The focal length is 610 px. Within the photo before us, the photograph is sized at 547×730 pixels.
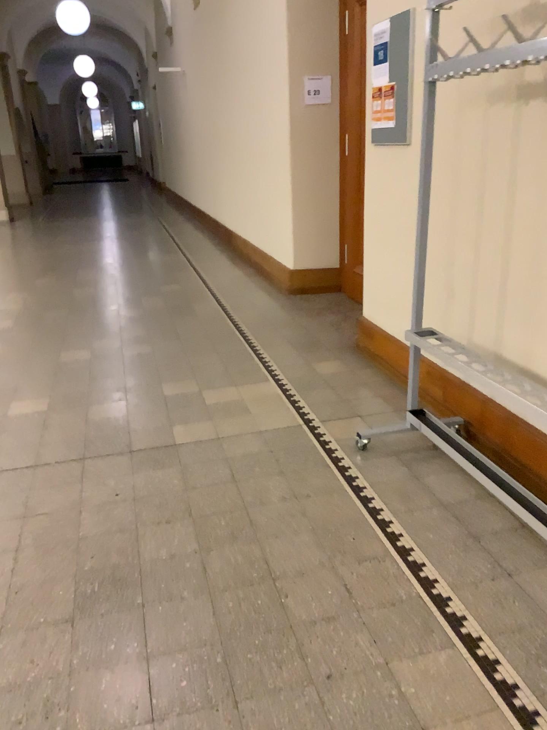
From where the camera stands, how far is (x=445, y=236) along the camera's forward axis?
108 inches

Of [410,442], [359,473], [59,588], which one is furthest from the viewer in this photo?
[410,442]

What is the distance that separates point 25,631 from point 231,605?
58 cm

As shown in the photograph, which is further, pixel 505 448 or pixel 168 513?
pixel 505 448

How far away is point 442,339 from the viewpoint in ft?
8.82

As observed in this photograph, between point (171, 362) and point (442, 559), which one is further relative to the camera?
point (171, 362)

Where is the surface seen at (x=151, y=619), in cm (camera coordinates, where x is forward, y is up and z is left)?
(175, -73, 35)

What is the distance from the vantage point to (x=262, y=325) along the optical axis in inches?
173

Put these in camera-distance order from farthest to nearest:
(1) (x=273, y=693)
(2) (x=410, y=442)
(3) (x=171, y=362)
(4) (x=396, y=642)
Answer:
(3) (x=171, y=362)
(2) (x=410, y=442)
(4) (x=396, y=642)
(1) (x=273, y=693)

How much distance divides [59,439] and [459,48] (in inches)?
91.8

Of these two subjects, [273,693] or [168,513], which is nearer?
[273,693]

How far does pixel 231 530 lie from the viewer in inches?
84.2

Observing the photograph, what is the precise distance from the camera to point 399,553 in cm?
199

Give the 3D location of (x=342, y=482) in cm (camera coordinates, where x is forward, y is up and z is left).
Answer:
(240, -46, -27)

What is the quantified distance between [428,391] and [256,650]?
157 centimetres

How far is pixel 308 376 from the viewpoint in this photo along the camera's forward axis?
3468mm

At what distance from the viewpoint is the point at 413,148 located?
2820 mm

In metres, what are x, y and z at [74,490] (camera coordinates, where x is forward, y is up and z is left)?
(2.40, -0.49, 0.78)

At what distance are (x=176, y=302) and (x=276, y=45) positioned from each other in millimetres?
2163

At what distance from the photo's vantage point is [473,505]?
2231 mm

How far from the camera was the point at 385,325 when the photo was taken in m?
3.64

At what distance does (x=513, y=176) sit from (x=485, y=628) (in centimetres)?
156

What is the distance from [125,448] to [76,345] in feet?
5.26
